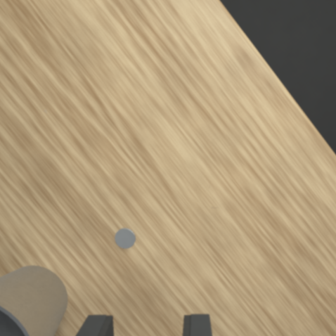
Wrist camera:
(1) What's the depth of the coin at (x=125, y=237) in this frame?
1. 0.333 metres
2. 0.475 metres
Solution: 1.
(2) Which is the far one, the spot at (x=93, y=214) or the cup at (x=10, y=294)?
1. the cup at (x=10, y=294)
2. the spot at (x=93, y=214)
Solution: 2.
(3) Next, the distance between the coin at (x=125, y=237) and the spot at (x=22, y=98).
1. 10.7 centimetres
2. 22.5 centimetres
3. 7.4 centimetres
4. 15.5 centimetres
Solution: 4.
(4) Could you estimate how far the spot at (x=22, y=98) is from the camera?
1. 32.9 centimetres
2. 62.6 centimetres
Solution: 1.
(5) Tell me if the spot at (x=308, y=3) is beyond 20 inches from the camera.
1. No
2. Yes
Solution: 2.
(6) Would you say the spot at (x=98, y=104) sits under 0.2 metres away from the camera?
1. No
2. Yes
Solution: 1.
